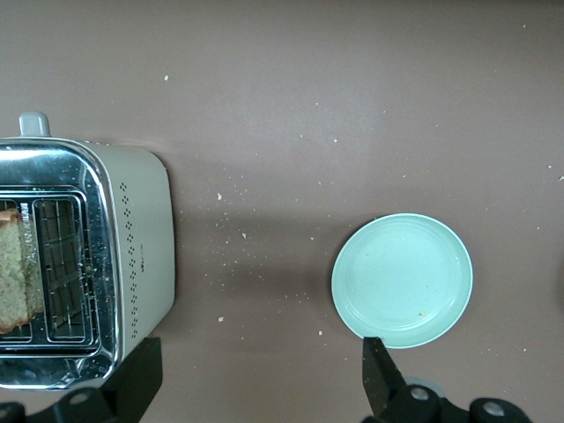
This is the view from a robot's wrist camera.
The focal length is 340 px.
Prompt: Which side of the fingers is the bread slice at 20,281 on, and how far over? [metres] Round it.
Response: 0.23 metres to the left.

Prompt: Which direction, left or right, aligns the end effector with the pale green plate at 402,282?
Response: Right.

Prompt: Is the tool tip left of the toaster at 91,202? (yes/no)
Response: No.

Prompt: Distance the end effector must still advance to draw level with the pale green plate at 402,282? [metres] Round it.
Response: ~0.33 metres.

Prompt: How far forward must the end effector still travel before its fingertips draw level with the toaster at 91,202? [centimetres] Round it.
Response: ~15 centimetres.

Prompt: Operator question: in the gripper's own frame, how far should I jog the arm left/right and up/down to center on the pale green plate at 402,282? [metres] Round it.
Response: 0.18 metres to the right, then 0.06 metres down.

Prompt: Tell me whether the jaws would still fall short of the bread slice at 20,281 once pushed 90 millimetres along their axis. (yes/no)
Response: Yes.

